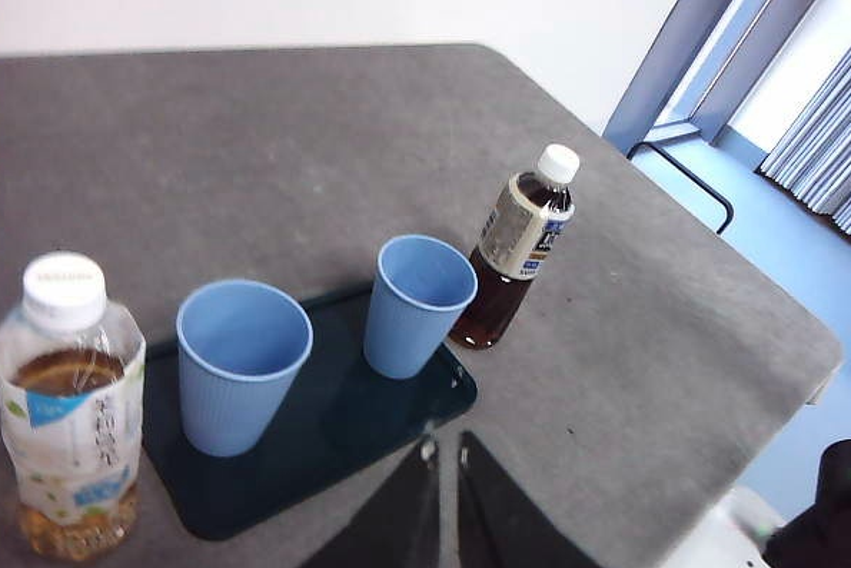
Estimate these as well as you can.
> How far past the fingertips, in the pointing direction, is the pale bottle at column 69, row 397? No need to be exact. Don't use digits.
sixteen centimetres
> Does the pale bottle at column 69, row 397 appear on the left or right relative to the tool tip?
left
